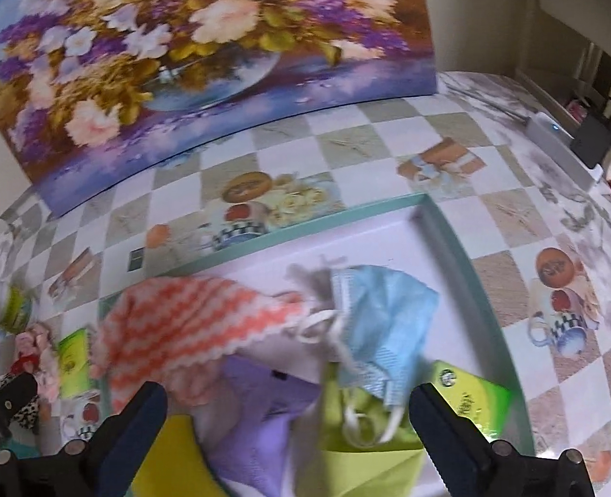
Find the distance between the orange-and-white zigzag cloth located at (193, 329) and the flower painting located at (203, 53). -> 30 cm
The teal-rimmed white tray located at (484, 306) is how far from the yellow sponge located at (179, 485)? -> 24 cm
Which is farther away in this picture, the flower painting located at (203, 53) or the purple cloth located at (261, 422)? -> the flower painting
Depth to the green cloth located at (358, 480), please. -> 11 cm
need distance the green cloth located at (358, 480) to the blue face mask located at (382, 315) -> 10 cm
